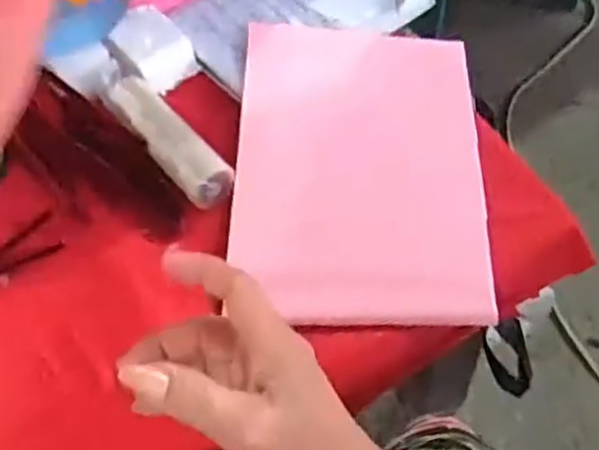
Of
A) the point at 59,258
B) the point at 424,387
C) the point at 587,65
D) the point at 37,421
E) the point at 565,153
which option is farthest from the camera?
the point at 587,65

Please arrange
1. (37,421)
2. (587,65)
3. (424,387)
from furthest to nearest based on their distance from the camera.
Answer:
(587,65) → (424,387) → (37,421)

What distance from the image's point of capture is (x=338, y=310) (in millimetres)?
522

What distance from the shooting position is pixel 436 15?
101.8cm

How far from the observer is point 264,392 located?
13.17 inches

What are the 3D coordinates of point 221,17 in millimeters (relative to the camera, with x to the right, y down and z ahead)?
(-65, -173, 643)

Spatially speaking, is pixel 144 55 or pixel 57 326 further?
pixel 144 55

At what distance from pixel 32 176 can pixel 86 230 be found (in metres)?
0.062

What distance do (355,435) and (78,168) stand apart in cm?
32.7

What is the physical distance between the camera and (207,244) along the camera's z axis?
21.70 inches

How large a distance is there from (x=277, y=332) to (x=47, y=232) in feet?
0.871

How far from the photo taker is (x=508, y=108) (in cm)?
120.3

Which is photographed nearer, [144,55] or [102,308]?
[102,308]

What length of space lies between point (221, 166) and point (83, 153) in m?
0.109

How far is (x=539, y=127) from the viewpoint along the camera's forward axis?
1.183 m

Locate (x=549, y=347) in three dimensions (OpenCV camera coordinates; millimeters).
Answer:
(313, 153, 970)

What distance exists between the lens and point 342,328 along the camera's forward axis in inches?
20.46

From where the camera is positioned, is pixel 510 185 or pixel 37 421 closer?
pixel 37 421

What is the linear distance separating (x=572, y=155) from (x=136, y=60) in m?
0.758

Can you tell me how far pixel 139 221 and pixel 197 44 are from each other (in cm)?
16.3

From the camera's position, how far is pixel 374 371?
51.5 centimetres

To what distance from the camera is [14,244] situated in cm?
54.6

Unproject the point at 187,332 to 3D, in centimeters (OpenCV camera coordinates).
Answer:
(-5.5, 5.2, 38.2)
